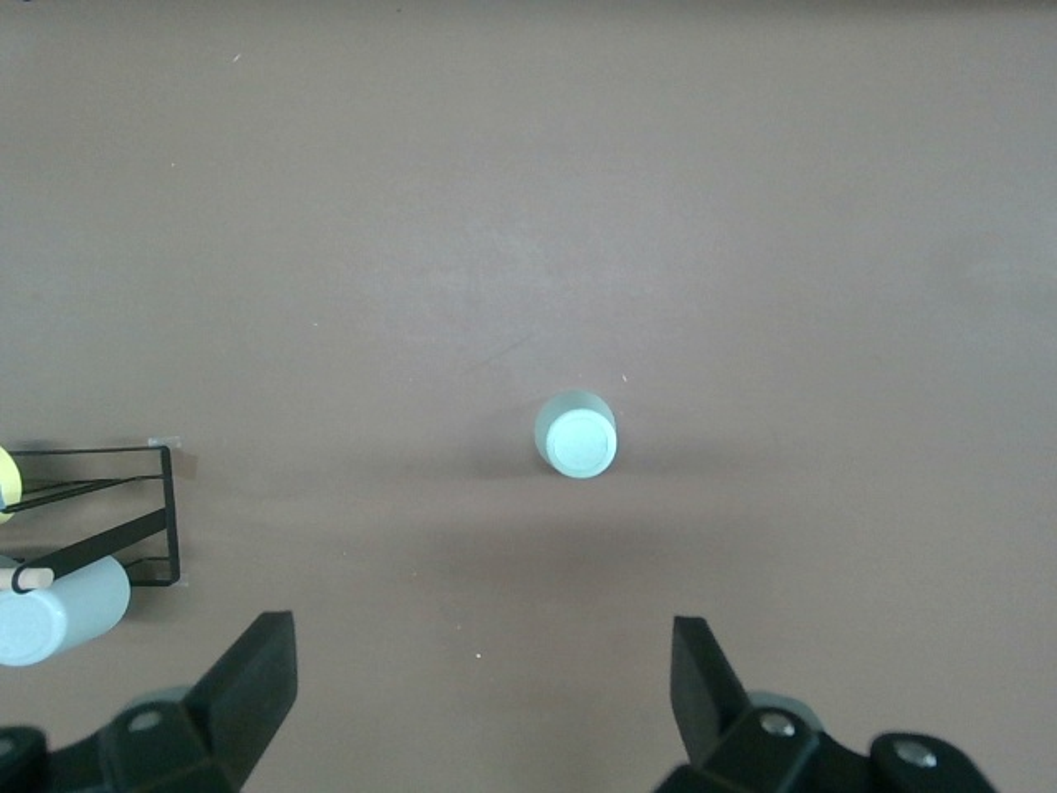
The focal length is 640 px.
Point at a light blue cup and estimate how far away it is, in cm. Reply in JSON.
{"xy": [573, 422], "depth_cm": 50.6}
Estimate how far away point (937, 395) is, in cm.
58.8
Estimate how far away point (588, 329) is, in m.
0.58
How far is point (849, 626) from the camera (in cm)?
60.5
